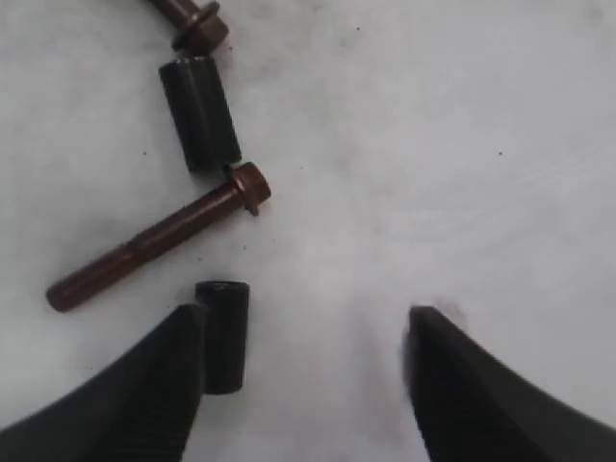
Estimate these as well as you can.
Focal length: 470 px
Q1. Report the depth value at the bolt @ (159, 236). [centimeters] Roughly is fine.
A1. 15 cm

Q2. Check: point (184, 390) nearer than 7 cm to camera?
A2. no

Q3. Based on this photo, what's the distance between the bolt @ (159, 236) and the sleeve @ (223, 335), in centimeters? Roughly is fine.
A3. 4 cm

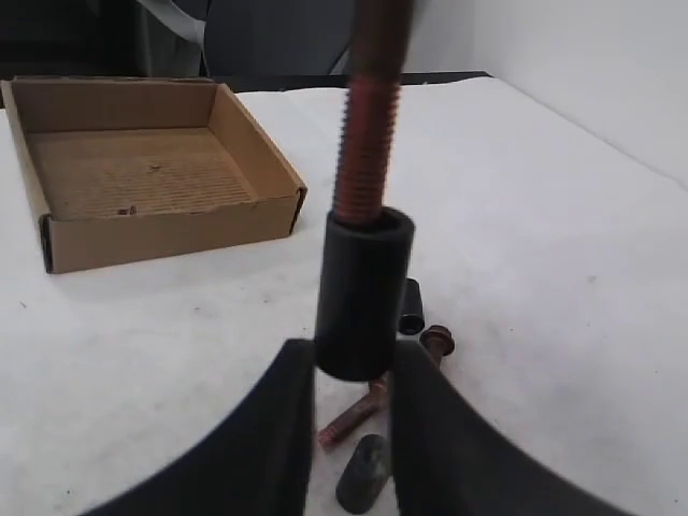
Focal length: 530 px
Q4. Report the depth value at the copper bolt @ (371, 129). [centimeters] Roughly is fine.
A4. 9 cm

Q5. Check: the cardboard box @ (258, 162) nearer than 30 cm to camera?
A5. no

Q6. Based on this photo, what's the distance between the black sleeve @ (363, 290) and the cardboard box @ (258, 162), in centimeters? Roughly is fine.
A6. 30 cm

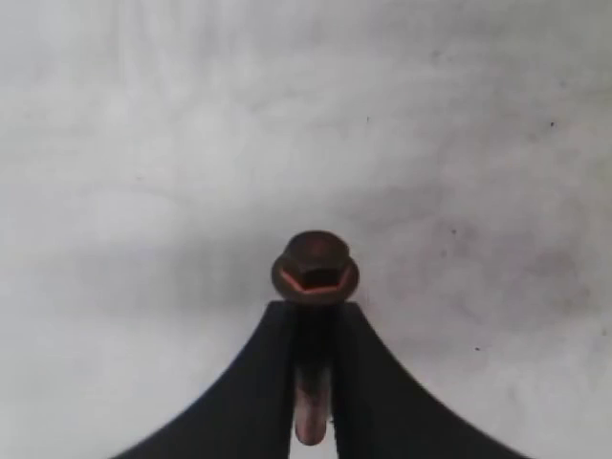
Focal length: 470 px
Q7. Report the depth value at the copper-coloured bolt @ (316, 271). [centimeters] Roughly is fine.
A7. 10 cm

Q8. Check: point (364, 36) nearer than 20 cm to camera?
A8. yes

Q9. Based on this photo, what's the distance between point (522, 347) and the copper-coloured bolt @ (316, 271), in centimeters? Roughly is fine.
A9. 9 cm

